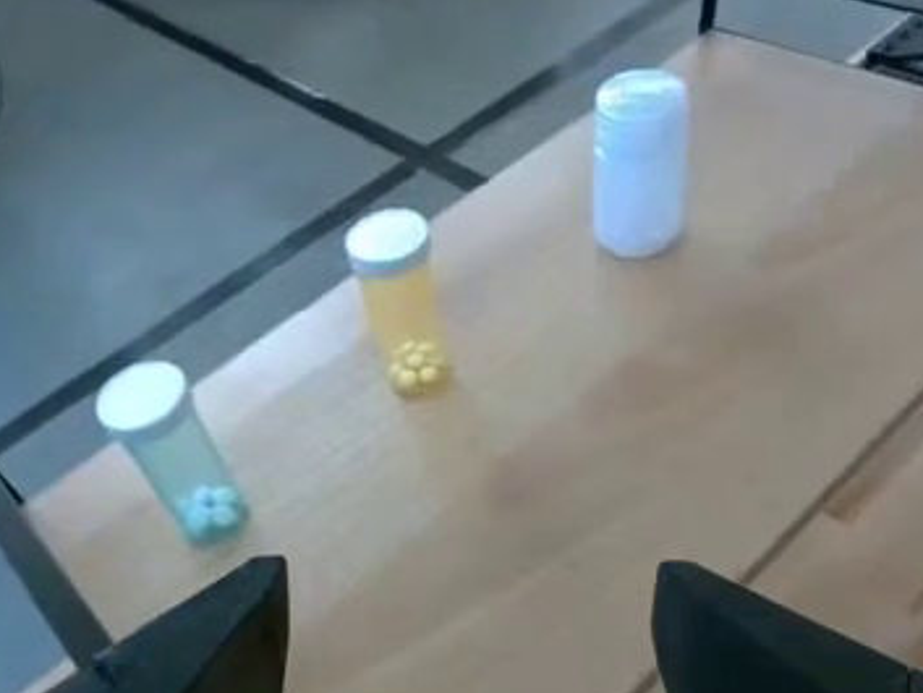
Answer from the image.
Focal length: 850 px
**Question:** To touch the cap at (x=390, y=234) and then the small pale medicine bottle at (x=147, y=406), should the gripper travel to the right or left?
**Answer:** Left

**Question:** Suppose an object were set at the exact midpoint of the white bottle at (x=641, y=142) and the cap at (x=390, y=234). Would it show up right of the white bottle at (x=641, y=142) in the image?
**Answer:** No

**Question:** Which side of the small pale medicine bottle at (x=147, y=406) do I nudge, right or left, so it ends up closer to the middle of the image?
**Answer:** Left

